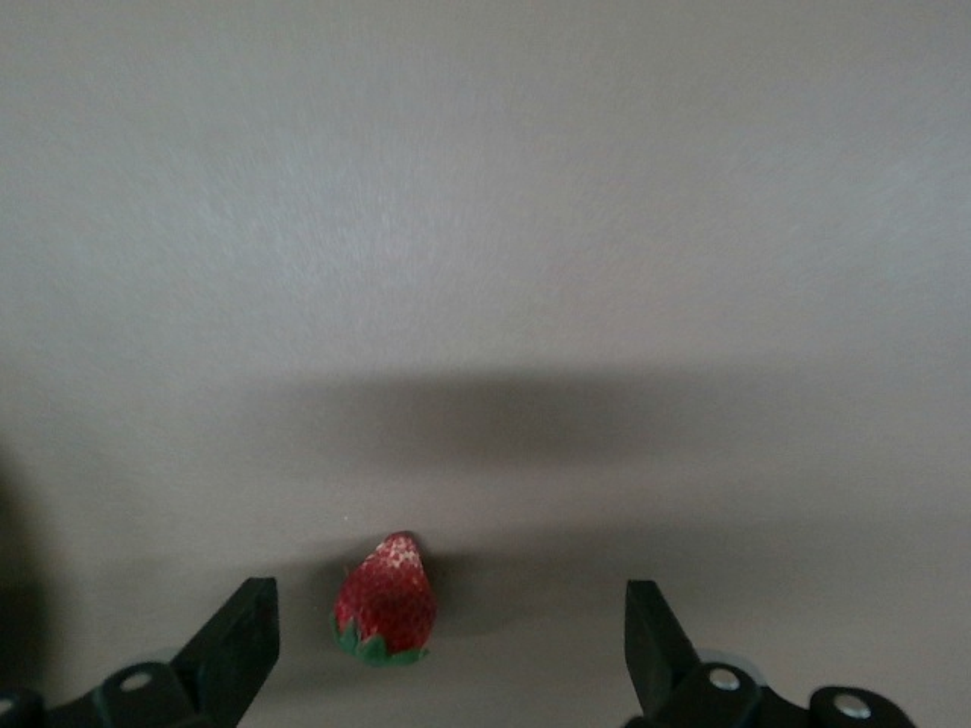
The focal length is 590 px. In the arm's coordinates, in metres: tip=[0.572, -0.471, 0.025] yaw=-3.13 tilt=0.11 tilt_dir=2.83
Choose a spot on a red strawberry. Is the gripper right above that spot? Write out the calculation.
Red strawberry: pixel (383, 615)
Spot straight below the gripper: (449, 552)
Gap right in the image ≈ -0.021 m
Gap up in the image ≈ -0.008 m
Image right, in the arm's axes = (cos(yaw), sin(yaw)) = (cos(-3.13), sin(-3.13)) = (-1.000, -0.012)
Image up, in the arm's axes = (-sin(yaw), cos(yaw)) = (0.012, -1.000)
Move = gap right · image right + gap up · image up = -0.021 · (-1.000, -0.012) + (-0.008) · (0.012, -1.000) = (0.021, 0.008) m
Target = tip + move = (0.572, -0.471) + (0.021, 0.008) = (0.593, -0.463) m
Distance to move = √(0.021² + 0.008²) = 0.022 m
Lined up (within 0.02 m)? 0.022 ≥ 0.02, so no
